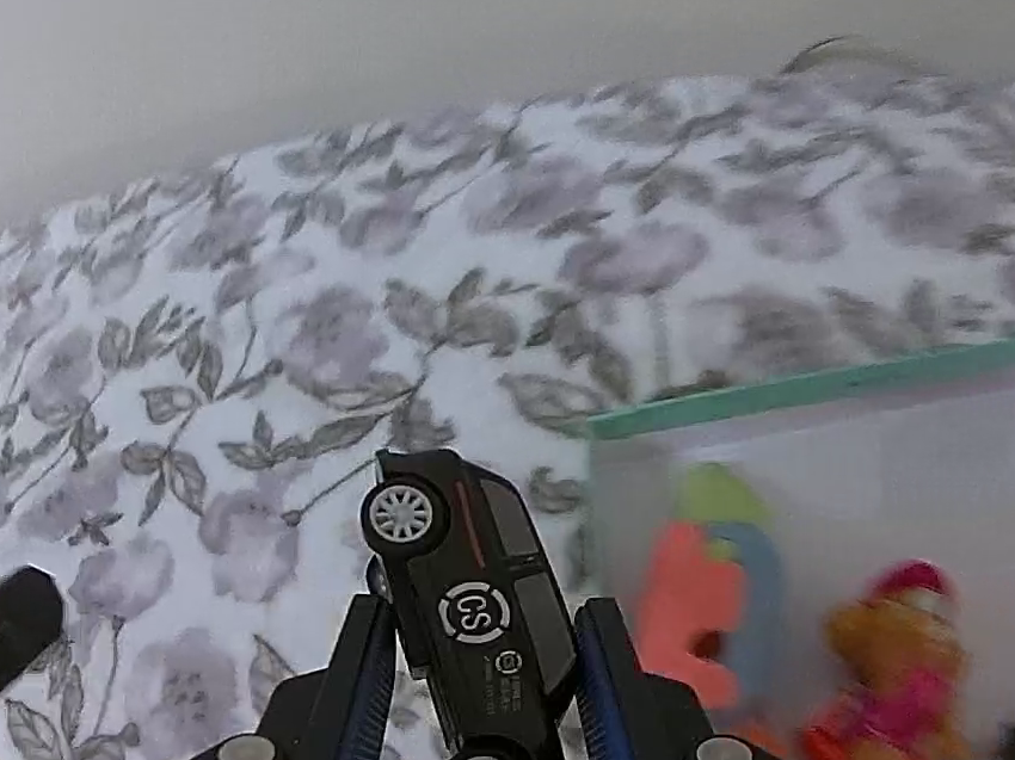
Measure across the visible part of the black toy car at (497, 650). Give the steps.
True span ≈ 2.5 cm
Opposite edges: (415, 676), (570, 628)
Span in pixels = √((570 - 415)² + (676 - 628)²) = 162 px
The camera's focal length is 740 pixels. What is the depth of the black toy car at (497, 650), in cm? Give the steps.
Distance from the camera = focal length × true span / span in pixels = 740 × 2.5 / 162 = 11.4 cm
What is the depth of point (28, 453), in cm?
38.8
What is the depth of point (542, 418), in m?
0.30
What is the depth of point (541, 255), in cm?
35.1
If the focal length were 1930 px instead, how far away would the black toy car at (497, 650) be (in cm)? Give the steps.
Distance from the camera = focal length × true span / span in pixels = 1930 × 2.5 / 162 = 29.8 cm
